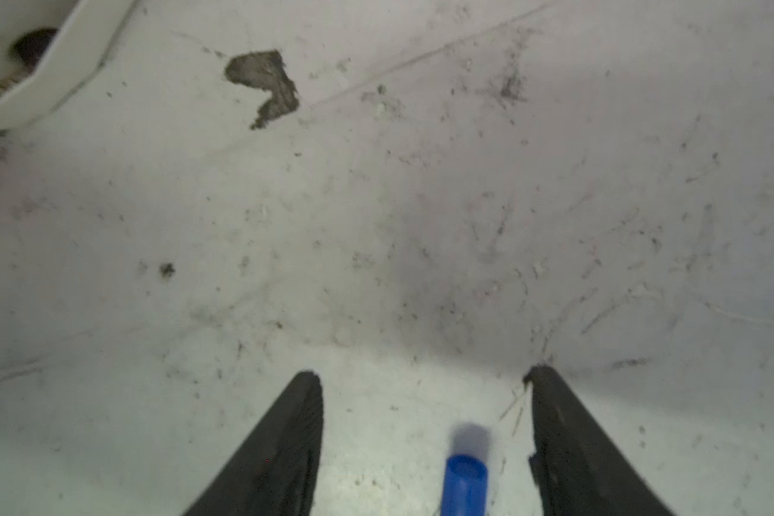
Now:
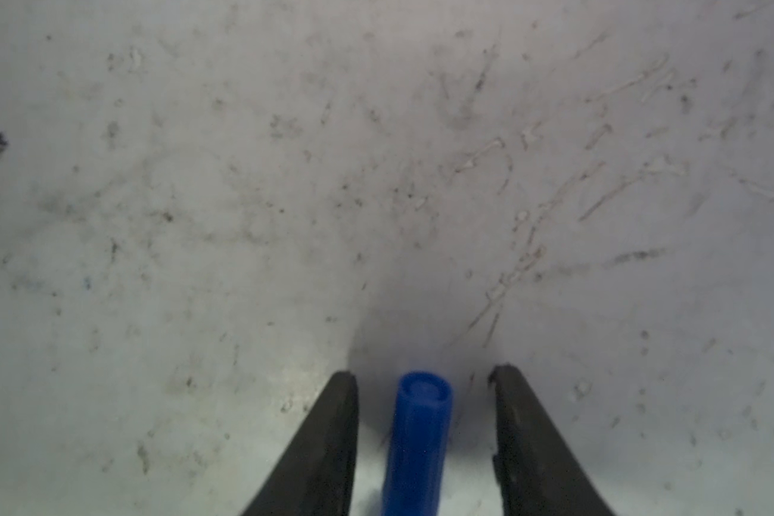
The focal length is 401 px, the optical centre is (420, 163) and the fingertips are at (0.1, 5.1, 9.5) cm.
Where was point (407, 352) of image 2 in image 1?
[452, 437]
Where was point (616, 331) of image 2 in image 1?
[618, 426]
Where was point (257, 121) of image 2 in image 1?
[343, 256]
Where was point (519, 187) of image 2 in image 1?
[534, 306]
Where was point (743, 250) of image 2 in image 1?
[716, 360]
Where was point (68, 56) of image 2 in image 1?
[220, 211]
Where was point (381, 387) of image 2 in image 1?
[432, 465]
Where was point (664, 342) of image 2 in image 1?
[658, 437]
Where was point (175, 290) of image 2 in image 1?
[281, 381]
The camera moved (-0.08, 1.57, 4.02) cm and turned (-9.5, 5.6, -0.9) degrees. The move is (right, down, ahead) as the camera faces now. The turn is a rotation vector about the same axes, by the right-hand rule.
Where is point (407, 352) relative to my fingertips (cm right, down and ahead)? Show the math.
In image 1: (452, 437)
Lens distortion: small
With the camera's turn undone = (452, 437) rotated by (9.5, -5.6, 0.9) degrees = (408, 348)
Shift in y = 348 - 352 = -4 px, too small to triangulate
Depth ≈ 9.8 cm
Right of the camera ≈ -0.3 cm
Down from the camera ≈ 4.3 cm
Offset = (right, down, depth) - fingertips = (-0.3, 4.3, 9.8) - (0.1, 5.1, 9.5) = (-0.4, -0.8, 0.3) cm
If I closed now, would that point be between the fingertips? maybe
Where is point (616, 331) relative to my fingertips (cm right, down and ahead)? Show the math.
In image 1: (618, 426)
Lens distortion: small
With the camera's turn undone = (618, 426) rotated by (9.5, -5.6, 0.9) degrees = (554, 334)
Shift in x = 554 - 616 = -62 px
Pixels from centre = 554 - 420 = 134 px
Depth = (focal length * move right - pixels from centre * move ahead) / shift = (401 * (-0.08) - 134 * 4.02) / (-62) = (-32.08 - 538.68) / (-62) = -570.76 / (-62) = 9.2 cm
Right of the camera ≈ 4.5 cm
Down from the camera ≈ 3.6 cm
Offset = (right, down, depth) - fingertips = (4.5, 3.6, 9.2) - (0.1, 5.1, 9.5) = (4.4, -1.5, -0.3) cm
If I closed now, would that point be between the fingertips? maybe
